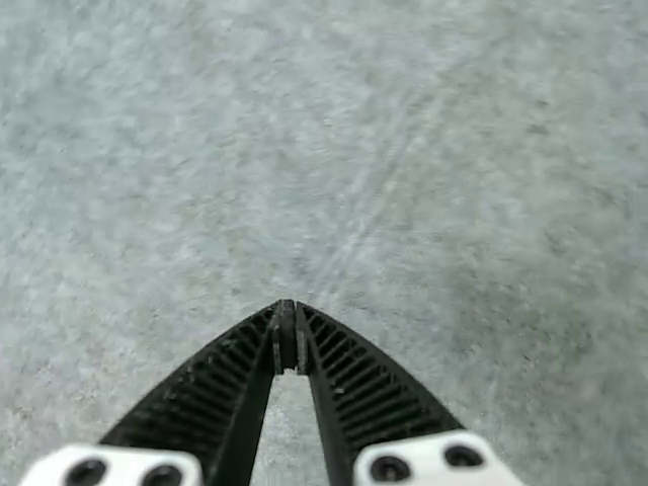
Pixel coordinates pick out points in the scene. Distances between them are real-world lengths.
Query: how far away is pixel (177,337) from pixel (530,333)
Result: 174 mm.
Query: Straight-line distance, pixel (313,139) to pixel (413,75)?
Result: 59 mm.
Query: In this picture, how far from the camera is pixel (195,232)?
Result: 234 mm.
Query: Checking: how far is pixel (267,72) from my camera right now?
Result: 234 mm.
Query: What is the Euclidean distance between pixel (267,72) and pixel (143,277)?
Result: 122 mm.
Query: Camera-to-pixel (143,277) range?
Result: 235 mm.
